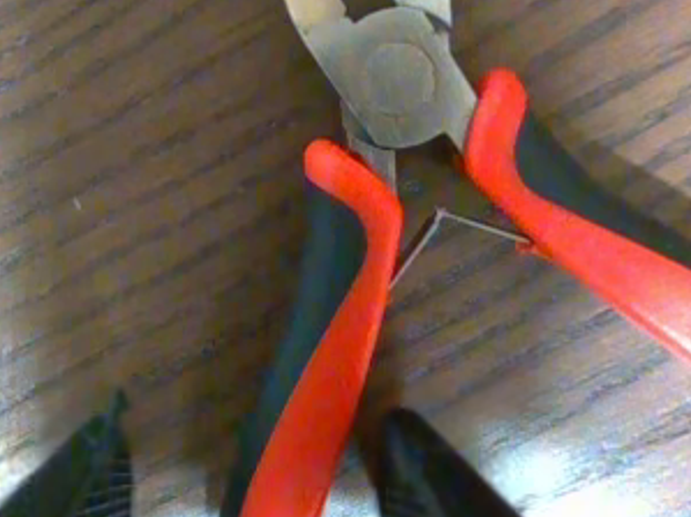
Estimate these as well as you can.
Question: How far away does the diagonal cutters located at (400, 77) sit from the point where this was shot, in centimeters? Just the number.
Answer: 8.3

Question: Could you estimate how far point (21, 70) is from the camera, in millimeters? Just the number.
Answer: 87

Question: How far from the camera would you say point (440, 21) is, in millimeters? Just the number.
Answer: 81

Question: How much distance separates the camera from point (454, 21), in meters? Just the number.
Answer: 0.088

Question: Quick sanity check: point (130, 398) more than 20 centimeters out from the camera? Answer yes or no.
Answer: no

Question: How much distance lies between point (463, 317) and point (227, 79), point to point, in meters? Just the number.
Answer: 0.041

